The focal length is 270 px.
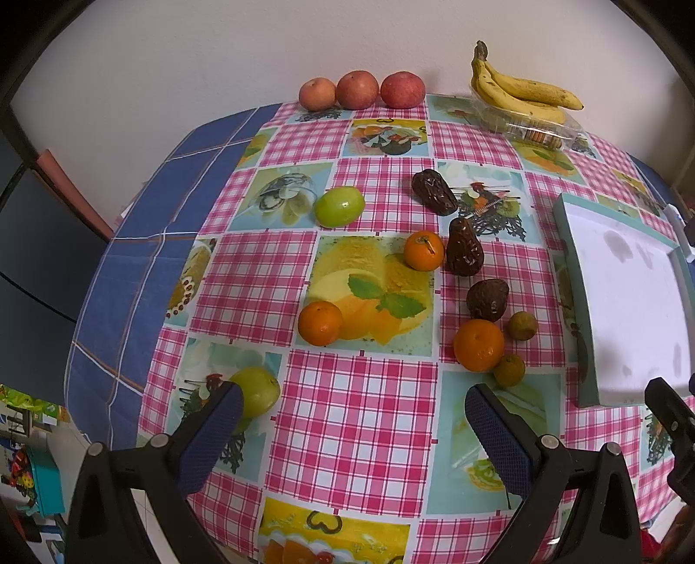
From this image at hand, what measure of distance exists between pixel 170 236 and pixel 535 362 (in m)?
0.456

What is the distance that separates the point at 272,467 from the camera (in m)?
0.175

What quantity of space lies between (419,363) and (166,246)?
0.352m

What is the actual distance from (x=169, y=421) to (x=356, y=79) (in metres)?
0.538

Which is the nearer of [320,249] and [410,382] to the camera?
[410,382]

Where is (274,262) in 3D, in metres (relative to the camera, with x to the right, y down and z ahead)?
(-0.078, -0.043, 0.257)

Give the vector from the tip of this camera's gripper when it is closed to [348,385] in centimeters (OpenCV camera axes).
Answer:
(-0.3, 2.7, 6.8)

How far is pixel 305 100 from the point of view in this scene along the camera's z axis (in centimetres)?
36.5

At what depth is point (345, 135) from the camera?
326 millimetres

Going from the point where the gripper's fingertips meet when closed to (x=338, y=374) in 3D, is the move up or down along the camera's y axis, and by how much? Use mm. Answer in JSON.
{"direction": "down", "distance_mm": 20}

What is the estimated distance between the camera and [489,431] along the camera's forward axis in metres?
0.081

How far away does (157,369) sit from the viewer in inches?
8.90

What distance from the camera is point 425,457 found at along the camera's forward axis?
0.165 m

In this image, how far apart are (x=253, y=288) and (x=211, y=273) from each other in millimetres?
65

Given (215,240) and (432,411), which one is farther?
(215,240)

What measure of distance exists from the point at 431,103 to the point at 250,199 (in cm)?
36.1

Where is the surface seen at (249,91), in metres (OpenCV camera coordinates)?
(-0.225, -0.472, 0.415)

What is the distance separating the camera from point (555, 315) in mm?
193

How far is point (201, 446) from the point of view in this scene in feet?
0.220

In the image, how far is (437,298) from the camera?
21.7cm

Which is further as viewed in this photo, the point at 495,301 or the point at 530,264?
the point at 530,264

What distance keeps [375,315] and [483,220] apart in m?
0.153

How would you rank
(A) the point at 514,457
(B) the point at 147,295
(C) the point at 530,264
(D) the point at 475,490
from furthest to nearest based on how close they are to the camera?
(B) the point at 147,295
(C) the point at 530,264
(D) the point at 475,490
(A) the point at 514,457

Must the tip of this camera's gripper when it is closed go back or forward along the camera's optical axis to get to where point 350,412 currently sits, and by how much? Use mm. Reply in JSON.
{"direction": "forward", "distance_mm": 59}

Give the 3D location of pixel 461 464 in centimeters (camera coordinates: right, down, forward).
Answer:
(8.0, 11.7, 15.8)

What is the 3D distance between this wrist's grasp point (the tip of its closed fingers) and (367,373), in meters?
0.074

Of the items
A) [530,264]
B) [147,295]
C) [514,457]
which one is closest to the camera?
[514,457]
